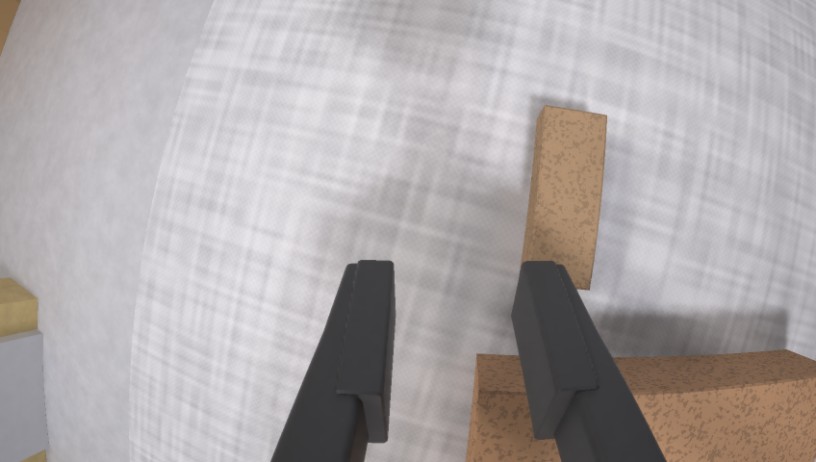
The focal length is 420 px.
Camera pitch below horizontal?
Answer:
Roughly 82°
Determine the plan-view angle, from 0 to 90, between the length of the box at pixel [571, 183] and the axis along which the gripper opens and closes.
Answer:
Roughly 83°
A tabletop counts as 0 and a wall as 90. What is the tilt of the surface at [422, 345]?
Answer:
Roughly 0°
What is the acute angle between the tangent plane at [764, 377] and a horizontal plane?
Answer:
Roughly 89°
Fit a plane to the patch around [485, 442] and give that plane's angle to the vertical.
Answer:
Roughly 90°
